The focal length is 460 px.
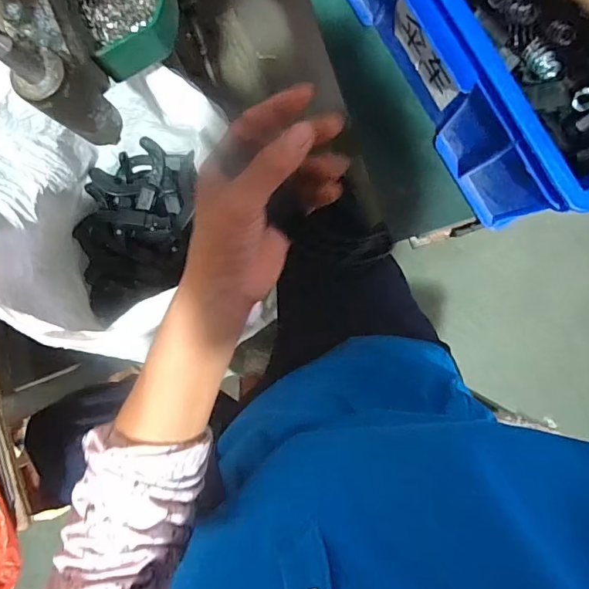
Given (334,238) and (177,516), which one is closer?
(177,516)

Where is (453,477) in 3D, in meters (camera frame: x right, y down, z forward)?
(0.080, 0.093, 0.260)

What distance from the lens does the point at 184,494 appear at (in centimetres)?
32.2

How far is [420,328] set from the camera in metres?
0.614

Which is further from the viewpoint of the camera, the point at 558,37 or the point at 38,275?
the point at 38,275

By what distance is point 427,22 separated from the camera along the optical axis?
1.130ft

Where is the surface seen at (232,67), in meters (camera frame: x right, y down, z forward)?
(-0.149, -0.537, 1.036)

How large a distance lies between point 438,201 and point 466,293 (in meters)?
0.878

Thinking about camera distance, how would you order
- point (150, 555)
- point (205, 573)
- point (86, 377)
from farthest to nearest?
point (86, 377) → point (150, 555) → point (205, 573)

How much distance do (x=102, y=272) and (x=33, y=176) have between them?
0.291 meters

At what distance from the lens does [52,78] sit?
0.902 ft

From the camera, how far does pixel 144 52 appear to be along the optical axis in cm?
38.0

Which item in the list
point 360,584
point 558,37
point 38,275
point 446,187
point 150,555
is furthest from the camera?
point 38,275

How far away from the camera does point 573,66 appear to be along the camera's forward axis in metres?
0.388

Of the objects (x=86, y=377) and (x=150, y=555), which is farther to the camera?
(x=86, y=377)

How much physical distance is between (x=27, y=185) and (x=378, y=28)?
448 millimetres

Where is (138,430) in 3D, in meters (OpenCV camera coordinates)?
(-0.105, 0.089, 0.304)

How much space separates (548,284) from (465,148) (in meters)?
0.994

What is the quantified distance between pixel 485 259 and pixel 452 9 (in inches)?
41.23

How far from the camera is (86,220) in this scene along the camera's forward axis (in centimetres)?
76.8

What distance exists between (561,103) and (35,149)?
0.560 metres

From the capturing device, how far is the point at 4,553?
0.439m

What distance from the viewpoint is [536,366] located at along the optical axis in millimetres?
1282
